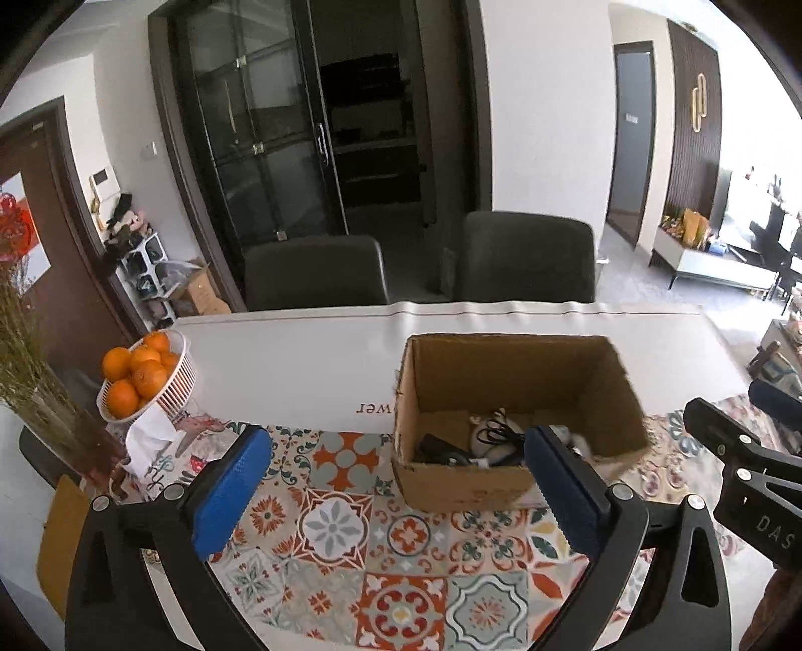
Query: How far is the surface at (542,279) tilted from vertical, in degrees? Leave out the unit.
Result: 26
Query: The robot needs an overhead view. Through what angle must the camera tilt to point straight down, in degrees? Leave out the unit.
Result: 50
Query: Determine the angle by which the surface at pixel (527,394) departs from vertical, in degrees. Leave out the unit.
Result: 1
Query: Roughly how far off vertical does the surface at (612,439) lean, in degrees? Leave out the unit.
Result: 1
